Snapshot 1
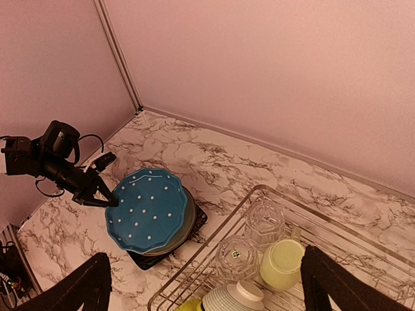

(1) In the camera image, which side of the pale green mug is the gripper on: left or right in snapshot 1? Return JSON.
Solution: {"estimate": "left"}
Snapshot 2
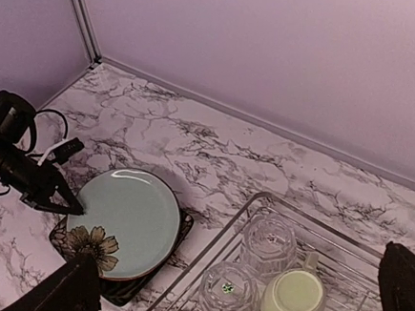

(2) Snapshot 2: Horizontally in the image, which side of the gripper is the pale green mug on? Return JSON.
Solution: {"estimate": "right"}
